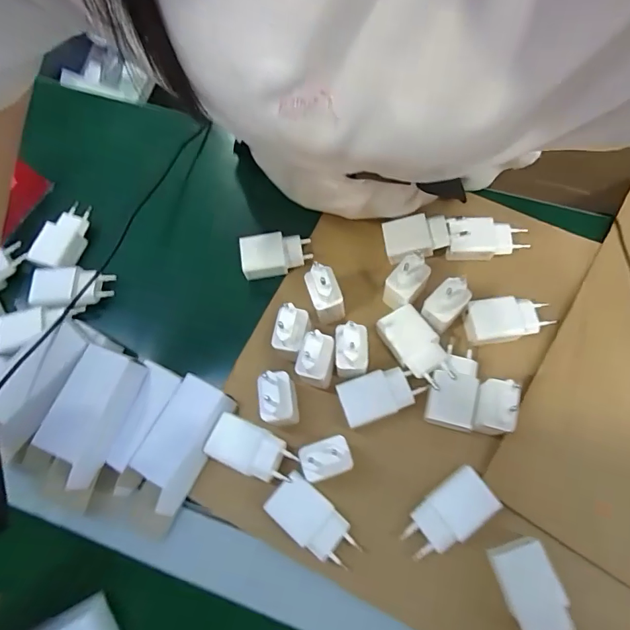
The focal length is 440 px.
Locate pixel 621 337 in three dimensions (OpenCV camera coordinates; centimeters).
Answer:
(26.9, 1.9, 36.9)

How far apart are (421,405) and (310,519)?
136 millimetres

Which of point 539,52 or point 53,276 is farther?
point 53,276

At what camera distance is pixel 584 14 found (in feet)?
0.453

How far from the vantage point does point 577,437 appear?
1.209 ft

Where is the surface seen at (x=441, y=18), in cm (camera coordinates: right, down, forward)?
(5.0, -11.5, 16.5)

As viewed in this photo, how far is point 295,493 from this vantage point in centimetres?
35.9

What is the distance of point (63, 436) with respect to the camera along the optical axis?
35.9 cm

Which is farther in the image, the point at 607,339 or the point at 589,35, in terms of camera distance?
the point at 607,339

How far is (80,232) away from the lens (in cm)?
47.6

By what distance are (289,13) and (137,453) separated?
0.344 m

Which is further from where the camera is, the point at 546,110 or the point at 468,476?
the point at 468,476

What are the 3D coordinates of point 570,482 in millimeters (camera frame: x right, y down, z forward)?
(216, 140, 361)

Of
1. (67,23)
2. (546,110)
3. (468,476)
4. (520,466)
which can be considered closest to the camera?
(546,110)

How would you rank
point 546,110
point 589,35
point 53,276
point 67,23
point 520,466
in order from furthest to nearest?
point 53,276 > point 520,466 > point 67,23 > point 546,110 > point 589,35

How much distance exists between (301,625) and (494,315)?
32.0 cm

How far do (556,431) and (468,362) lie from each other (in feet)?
0.321

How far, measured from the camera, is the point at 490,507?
339mm

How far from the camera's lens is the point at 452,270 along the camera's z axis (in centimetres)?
44.6

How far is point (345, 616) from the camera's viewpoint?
37.8 cm

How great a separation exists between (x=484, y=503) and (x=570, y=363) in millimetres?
156

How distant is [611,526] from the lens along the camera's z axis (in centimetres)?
32.8

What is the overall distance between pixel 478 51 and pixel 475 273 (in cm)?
29.6
